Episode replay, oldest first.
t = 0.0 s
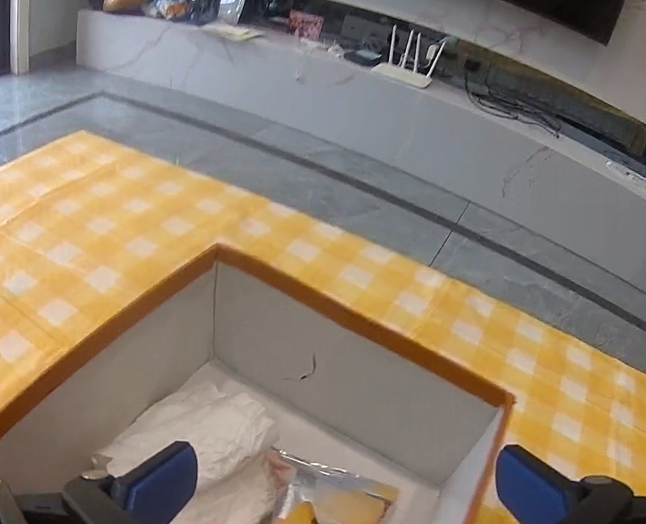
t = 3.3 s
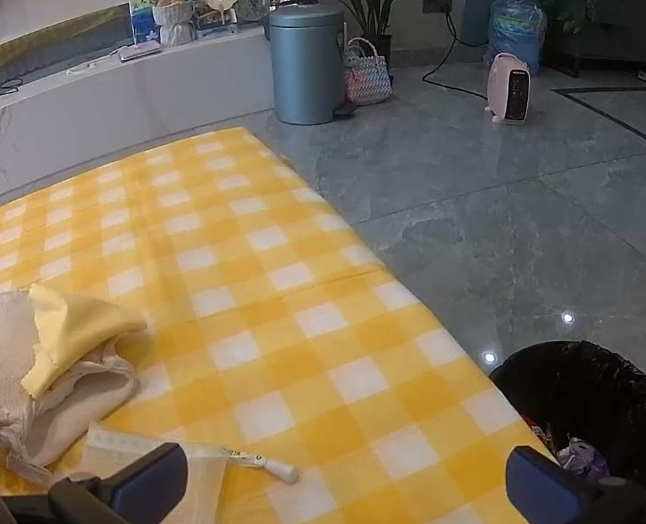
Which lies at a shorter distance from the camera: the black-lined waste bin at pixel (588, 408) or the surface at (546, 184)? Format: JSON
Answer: {"value": "black-lined waste bin at pixel (588, 408)"}
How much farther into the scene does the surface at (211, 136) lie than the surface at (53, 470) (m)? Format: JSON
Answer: {"value_m": 0.34}
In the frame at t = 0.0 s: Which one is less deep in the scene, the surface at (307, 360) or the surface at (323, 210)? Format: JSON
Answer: {"value": "surface at (307, 360)"}
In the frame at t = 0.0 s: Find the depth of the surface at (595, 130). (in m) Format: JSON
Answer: {"value_m": 1.51}
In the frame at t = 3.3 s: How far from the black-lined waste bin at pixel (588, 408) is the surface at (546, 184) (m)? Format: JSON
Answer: {"value_m": 0.89}
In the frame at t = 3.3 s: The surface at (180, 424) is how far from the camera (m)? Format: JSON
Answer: {"value_m": 0.26}
